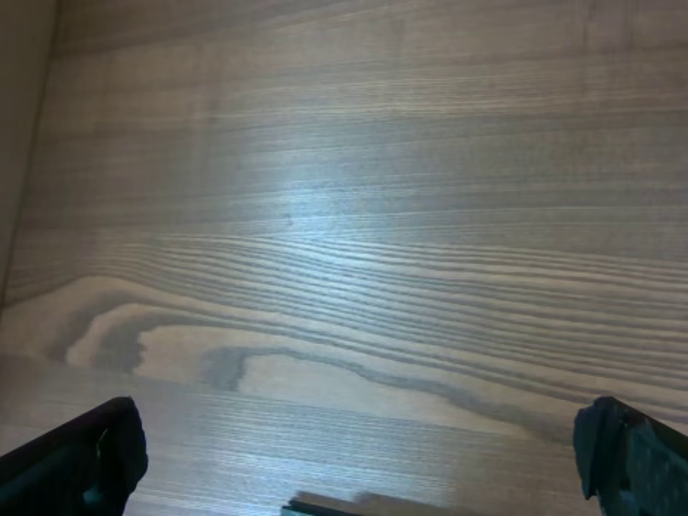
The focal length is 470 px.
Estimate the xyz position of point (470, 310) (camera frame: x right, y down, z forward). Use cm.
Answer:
(10.7, 4.4, 38.5)

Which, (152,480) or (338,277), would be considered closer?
(338,277)

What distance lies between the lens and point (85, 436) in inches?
3.15

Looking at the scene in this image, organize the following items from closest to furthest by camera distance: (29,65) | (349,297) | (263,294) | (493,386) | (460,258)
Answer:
(493,386) < (460,258) < (349,297) < (263,294) < (29,65)

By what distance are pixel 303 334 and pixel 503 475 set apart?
8.11 inches

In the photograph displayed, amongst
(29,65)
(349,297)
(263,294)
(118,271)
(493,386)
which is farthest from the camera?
(29,65)

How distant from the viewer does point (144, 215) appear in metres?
0.522

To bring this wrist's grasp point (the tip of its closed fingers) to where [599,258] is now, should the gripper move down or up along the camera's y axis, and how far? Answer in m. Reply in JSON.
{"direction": "up", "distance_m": 0.033}

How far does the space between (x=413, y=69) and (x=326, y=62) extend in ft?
0.305

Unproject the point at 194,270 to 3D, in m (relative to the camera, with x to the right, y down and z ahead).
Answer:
(-0.153, 0.013, 0.488)

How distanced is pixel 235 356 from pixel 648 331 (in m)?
0.356

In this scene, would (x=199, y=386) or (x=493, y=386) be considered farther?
(x=199, y=386)

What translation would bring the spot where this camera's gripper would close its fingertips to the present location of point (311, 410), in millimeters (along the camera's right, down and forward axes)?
(-33, 103, 325)

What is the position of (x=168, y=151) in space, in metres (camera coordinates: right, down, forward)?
(-0.194, -0.118, 0.525)

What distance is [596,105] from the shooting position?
37.6 cm

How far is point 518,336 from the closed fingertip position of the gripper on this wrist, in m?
0.308

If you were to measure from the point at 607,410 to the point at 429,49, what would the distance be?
0.416m

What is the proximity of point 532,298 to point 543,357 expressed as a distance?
0.155 ft

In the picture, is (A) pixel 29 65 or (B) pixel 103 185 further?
(A) pixel 29 65

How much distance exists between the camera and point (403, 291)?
16.04 inches

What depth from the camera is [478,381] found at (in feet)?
1.227

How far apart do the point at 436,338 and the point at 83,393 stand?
38.7 centimetres

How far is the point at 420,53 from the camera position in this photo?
43.8 cm

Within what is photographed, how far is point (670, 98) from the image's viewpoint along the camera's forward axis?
35.7cm

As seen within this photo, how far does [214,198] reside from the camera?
493 millimetres

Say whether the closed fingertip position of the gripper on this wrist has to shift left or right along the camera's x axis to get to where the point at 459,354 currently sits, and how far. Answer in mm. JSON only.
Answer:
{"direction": "right", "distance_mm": 92}

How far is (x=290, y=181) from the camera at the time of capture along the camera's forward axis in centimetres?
46.4
